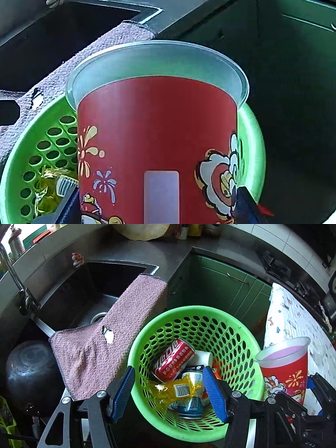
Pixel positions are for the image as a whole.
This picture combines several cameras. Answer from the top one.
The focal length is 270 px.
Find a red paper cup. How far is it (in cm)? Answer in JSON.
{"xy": [157, 197], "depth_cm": 8.7}
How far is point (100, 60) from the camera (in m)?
0.104
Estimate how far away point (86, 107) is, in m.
0.105
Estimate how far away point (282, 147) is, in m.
0.957
